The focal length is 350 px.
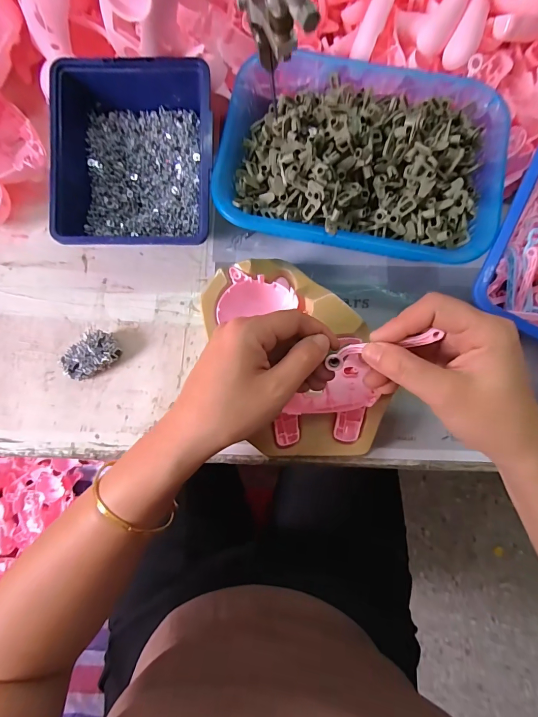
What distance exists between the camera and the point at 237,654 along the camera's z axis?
28.8 centimetres

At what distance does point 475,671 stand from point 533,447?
112.0 cm

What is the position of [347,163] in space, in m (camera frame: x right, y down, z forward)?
(0.068, -0.169, 0.304)

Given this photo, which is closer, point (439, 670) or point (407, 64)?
point (407, 64)

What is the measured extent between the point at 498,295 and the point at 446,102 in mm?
186

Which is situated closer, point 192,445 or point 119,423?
point 192,445

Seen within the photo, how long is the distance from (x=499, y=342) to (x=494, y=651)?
45.36 inches

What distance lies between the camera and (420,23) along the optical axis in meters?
0.333

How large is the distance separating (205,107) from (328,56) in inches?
5.68

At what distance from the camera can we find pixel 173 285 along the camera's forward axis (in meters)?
0.365

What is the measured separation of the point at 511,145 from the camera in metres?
0.329

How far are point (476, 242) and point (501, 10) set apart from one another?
22.4cm

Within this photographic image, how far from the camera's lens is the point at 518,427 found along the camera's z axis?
20.1cm

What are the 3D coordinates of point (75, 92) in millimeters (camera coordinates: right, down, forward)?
(-180, -247, 326)

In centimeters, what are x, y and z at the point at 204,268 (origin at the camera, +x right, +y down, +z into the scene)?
(-6.7, -9.5, 36.8)

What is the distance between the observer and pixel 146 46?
0.298m

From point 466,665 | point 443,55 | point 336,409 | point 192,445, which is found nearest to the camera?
point 192,445

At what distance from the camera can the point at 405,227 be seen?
31.9 cm

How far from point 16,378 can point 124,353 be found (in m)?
0.111

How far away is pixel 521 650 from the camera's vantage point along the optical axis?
2.968 ft

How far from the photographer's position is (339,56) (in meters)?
0.355

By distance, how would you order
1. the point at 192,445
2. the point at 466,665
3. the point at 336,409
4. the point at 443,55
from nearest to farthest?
the point at 192,445 → the point at 336,409 → the point at 443,55 → the point at 466,665

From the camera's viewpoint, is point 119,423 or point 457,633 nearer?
point 119,423
